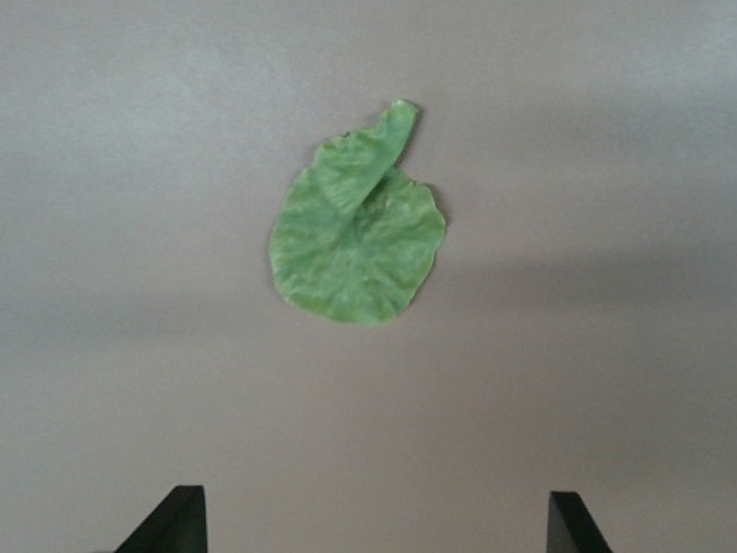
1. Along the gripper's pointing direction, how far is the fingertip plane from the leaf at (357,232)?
Ignoring sideways offset, the leaf at (357,232) is ahead of the fingertips along the gripper's pointing direction by 8.8 in.
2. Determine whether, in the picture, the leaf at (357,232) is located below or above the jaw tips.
In the picture, the leaf at (357,232) is above the jaw tips.
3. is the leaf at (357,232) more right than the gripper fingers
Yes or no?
No.
